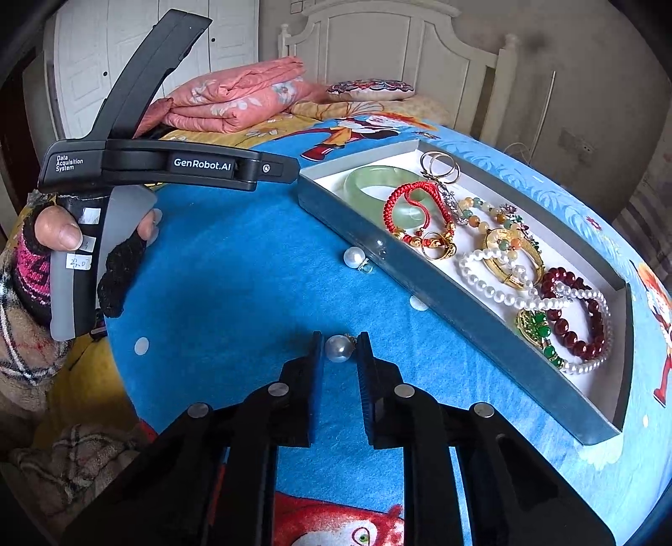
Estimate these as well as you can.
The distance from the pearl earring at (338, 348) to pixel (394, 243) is seven centimetres.
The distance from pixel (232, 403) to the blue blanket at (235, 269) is nine centimetres.
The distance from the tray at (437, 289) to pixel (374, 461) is nine centimetres.
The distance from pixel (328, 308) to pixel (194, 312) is eight centimetres.
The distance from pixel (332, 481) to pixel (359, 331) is eight centimetres.
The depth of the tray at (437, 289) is thirteen centimetres.
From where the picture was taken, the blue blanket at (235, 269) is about sixteen centimetres away.
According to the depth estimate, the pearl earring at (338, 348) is twelve centimetres from the camera.
